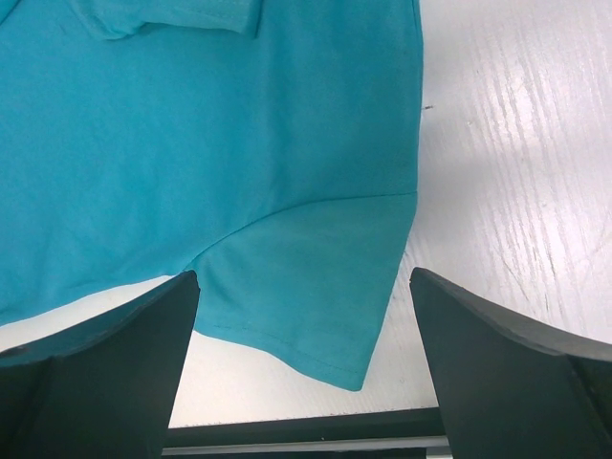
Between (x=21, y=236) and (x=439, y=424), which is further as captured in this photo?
(x=21, y=236)

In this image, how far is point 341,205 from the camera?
227 mm

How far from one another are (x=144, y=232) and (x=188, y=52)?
132 millimetres

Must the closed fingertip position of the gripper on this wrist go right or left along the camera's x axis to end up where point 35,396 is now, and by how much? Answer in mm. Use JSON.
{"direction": "left", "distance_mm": 44}

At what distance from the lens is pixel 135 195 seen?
0.28 meters

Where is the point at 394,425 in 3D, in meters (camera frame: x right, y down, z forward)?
(0.060, 0.135, 0.262)

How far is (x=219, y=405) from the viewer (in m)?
0.32

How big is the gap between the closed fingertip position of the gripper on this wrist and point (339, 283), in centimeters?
10.1

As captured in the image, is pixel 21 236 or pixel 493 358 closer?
pixel 493 358

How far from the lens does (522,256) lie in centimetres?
20.3

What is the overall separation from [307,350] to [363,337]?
0.04m

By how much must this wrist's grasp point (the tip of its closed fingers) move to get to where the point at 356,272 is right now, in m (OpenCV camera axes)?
(0.032, 0.007, 0.090)

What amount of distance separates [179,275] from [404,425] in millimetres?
205

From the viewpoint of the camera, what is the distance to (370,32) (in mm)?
194

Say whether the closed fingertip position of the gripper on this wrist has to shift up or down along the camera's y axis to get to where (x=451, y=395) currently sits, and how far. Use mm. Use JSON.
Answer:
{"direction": "down", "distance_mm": 30}

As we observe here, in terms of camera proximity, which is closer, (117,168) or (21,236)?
(117,168)

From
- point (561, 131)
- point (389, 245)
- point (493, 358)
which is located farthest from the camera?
point (389, 245)

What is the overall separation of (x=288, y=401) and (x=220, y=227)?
14.8cm

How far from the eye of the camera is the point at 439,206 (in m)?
0.21

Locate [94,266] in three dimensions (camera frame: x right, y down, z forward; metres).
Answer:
(-0.177, 0.027, 0.306)

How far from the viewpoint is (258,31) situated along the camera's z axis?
214 mm

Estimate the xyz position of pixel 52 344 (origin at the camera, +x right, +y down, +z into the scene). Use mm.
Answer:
(-55, 24, 79)

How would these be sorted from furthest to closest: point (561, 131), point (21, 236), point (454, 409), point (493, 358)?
1. point (21, 236)
2. point (561, 131)
3. point (454, 409)
4. point (493, 358)

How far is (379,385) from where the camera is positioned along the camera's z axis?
260 mm

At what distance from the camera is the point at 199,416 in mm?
333

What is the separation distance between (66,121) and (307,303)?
0.743 ft

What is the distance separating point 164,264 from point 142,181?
64 mm
